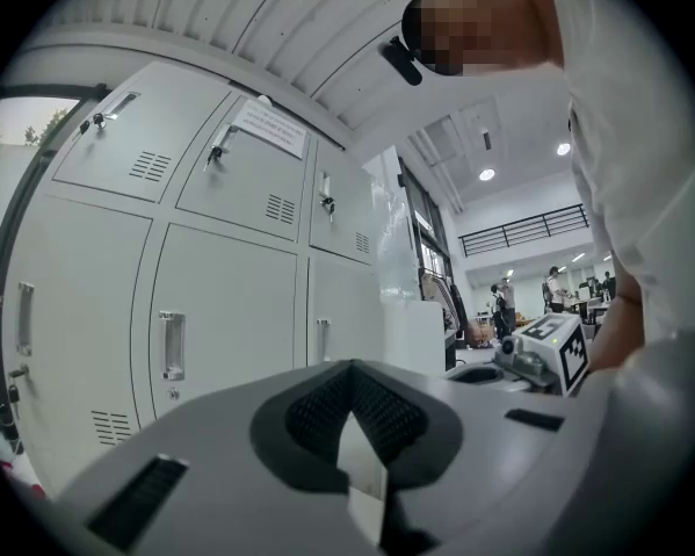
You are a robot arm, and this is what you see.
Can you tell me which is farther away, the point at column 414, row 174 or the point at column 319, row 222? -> point at column 414, row 174
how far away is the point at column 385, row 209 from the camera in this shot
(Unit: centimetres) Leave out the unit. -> 87.5
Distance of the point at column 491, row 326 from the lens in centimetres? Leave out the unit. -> 375.5
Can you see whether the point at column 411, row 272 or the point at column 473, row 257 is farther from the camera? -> point at column 473, row 257
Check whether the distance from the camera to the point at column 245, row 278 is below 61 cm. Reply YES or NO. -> YES.
